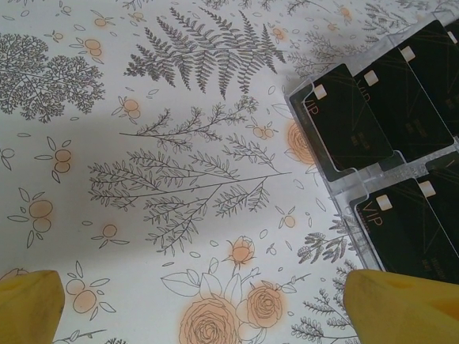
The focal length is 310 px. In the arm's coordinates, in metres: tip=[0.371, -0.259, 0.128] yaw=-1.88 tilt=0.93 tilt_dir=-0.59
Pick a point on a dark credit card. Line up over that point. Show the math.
Dark credit card: at (413, 126)
Where the gripper would land: (153, 296)
Gap right in the picture ≈ 0.177 m
Gap up in the picture ≈ 0.115 m
Picture right, in the arm's axes = (cos(yaw), sin(yaw)) = (cos(-1.88), sin(-1.88)) = (-0.304, -0.953)
Picture up, in the arm's axes = (-sin(yaw), cos(yaw)) = (0.953, -0.304)
Move = gap right * picture right + gap up * picture up = 0.177 * (-0.304, -0.953) + 0.115 * (0.953, -0.304) = (0.056, -0.204) m
Target = tip + move = (0.371, -0.259) + (0.056, -0.204) = (0.427, -0.463) m
Length of the move = sqrt(0.056^2 + (-0.204)^2) = 0.212 m
Lined up before moving (within 0.02 m)? 0.212 >= 0.02, so no
